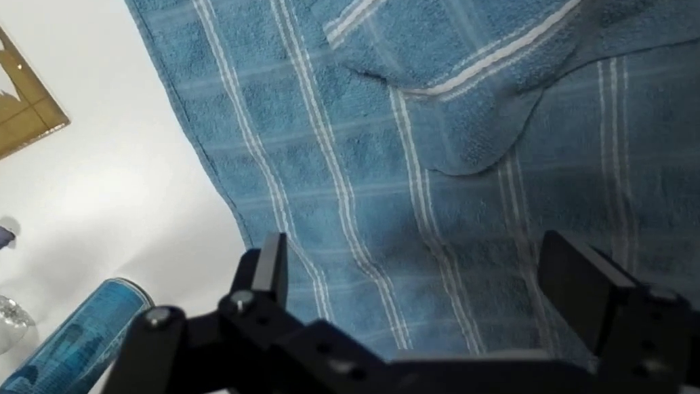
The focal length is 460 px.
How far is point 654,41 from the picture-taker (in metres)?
0.24

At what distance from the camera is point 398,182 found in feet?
1.07

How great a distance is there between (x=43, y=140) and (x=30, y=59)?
0.270ft

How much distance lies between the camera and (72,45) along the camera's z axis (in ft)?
1.14

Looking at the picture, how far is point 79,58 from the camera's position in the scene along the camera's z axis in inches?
13.89

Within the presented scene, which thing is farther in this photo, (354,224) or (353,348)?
(354,224)

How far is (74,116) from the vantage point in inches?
15.35

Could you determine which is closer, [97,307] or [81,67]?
[81,67]

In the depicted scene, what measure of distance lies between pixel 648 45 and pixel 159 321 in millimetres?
261

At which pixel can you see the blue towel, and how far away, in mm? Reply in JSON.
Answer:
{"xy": [314, 124], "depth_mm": 323}

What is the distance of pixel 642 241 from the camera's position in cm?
30.1

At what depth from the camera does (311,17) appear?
0.933 feet

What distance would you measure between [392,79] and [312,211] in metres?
0.13

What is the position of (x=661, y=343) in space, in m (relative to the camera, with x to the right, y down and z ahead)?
(0.061, 0.029, 0.096)

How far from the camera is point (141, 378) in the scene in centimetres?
8.5

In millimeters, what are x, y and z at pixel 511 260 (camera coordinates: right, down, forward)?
(115, 45, 340)

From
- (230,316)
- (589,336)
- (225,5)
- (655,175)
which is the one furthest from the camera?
(225,5)

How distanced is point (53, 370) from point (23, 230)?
0.19m
